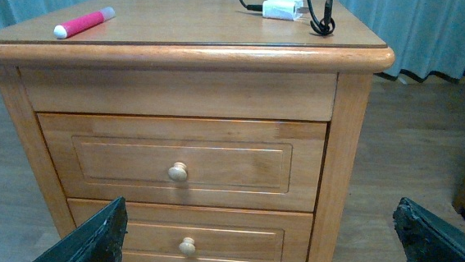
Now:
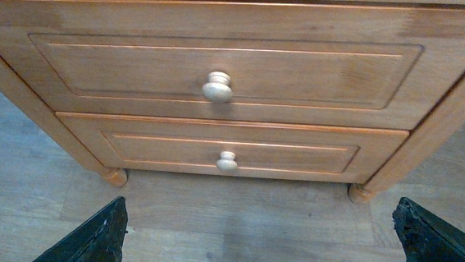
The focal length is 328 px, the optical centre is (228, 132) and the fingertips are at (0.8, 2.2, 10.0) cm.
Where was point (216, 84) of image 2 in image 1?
[177, 167]
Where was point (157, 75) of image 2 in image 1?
[142, 166]
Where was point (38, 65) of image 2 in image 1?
[70, 157]
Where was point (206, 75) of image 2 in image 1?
[172, 164]
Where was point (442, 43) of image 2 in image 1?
[300, 142]
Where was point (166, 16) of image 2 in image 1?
[151, 125]
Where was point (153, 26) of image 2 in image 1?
[143, 132]
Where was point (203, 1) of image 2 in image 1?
[171, 117]
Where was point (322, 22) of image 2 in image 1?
[233, 130]
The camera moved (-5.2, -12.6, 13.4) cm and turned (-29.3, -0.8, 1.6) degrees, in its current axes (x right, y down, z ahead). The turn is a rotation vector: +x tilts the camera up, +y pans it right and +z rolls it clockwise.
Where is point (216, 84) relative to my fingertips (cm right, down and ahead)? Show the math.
Same point in image 1: (177, 167)
Lens distortion: small
Corrected for the turn = (177, 167) rotated by (29.3, 0.8, -1.6) degrees = (176, -7)
Parallax in y = -7 − 84 = -91 px
Pixels from centre = -7 − 132 = -139 px
Depth = (focal length × move down − pixels from centre × move ahead) / parallax = (328 × (-12.6) − (-139) × 13.4) / (-91) = (-4132.8 − (-1862.6)) / (-91) = -2270.2 / (-91) = 24.9 cm
Right of the camera = (x − centre x) × depth / focal length = (216 − 228) × 24.9 / 328 = -0.9 cm
Down from the camera = (y − centre y) × depth / focal length = (84 − 132) × 24.9 / 328 = -3.6 cm
Offset = (right, down, depth) − fingertips = (-0.9, -3.6, 24.9) − (0.8, 2.2, 10.0) = (-1.7, -5.8, 14.9) cm
Between the fingers? no
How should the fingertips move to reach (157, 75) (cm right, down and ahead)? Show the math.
Same point in image 1: (142, 166)
Lens distortion: small
Corrected for the turn = (142, 166) rotated by (29.3, 0.8, -1.6) degrees = (139, -7)
Parallax in y = -7 − 75 = -82 px
Pixels from centre = -7 − 132 = -139 px
Depth = (focal length × move down − pixels from centre × move ahead) / parallax = (328 × (-12.6) − (-139) × 13.4) / (-82) = (-4132.8 − (-1862.6)) / (-82) = -2270.2 / (-82) = 27.7 cm
Right of the camera = (x − centre x) × depth / focal length = (157 − 228) × 27.7 / 328 = -6.0 cm
Down from the camera = (y − centre y) × depth / focal length = (75 − 132) × 27.7 / 328 = -4.8 cm
Offset = (right, down, depth) − fingertips = (-6.0, -4.8, 27.7) − (0.8, 2.2, 10.0) = (-6.8, -7.0, 17.7) cm
Between the fingers? no
